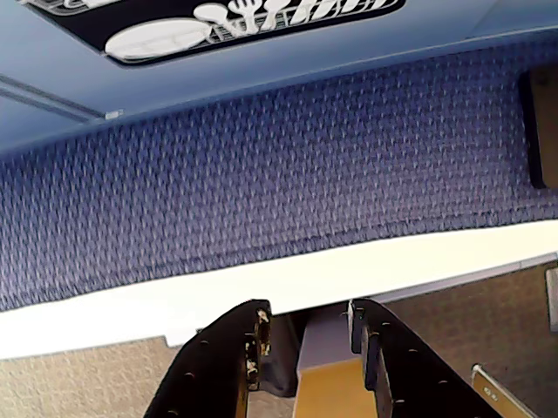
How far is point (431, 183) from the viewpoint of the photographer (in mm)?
317

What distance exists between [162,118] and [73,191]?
0.218 ft

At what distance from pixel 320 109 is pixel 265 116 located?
3.0cm

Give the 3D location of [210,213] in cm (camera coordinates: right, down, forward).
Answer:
(-4.9, 0.4, 31.8)

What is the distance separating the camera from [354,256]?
0.34m

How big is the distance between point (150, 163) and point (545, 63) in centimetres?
22.5

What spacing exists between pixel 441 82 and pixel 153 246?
18.4 centimetres

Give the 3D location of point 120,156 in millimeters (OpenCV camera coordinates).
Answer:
(-99, -28, 313)

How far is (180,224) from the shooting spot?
1.049 ft

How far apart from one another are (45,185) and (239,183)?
111mm

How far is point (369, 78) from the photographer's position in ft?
1.01

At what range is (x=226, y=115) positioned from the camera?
309 mm

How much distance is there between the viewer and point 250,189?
316 mm

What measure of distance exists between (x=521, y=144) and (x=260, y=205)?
0.15 meters

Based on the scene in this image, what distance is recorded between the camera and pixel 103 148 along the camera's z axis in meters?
0.31

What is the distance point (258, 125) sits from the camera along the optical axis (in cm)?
31.1

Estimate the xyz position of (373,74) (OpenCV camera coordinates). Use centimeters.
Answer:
(4.0, -7.1, 30.7)

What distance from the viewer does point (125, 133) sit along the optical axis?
310mm
